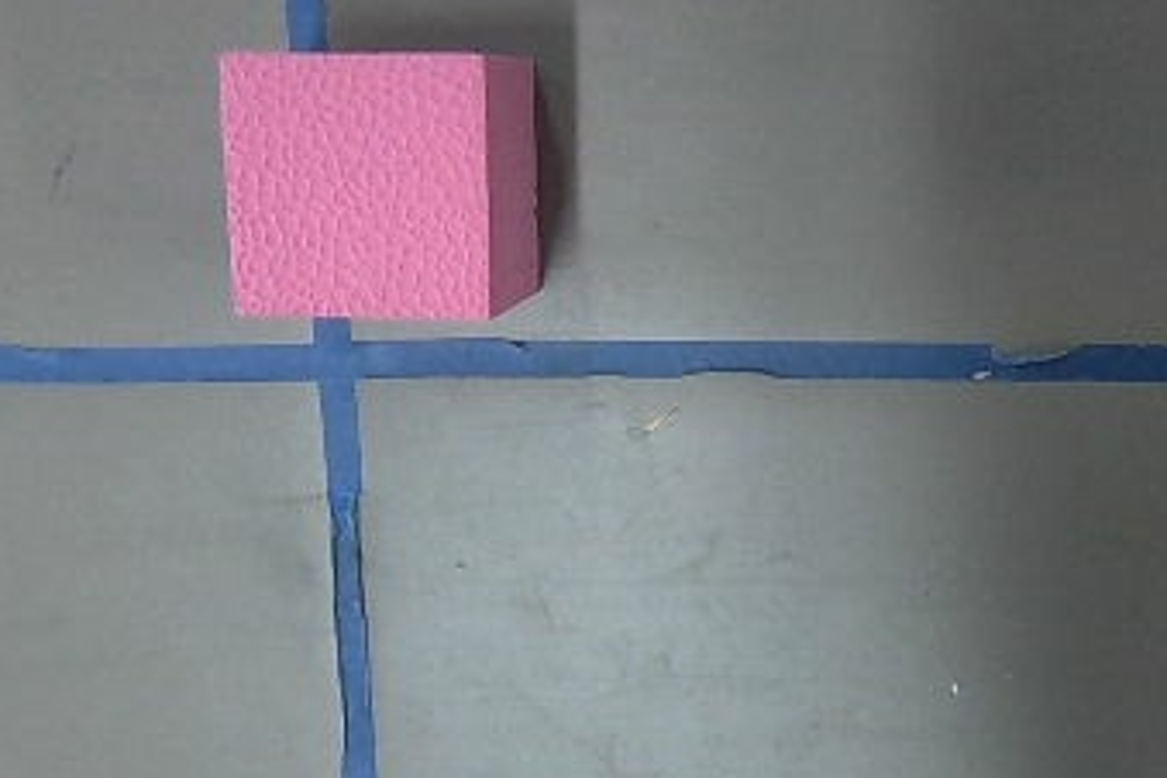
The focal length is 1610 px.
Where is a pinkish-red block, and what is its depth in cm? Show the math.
Position in the image: (380, 173)
Edge pixels: (228, 185), (535, 185)
Size in the image = 535 - 228 = 307 px
Real size ≈ 7.2 cm
Distance = focal length · real size / size in the image = 1610 · 7.2 / 307 = 37.8 cm
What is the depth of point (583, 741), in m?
0.457
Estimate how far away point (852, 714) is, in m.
0.450
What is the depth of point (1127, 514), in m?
0.431
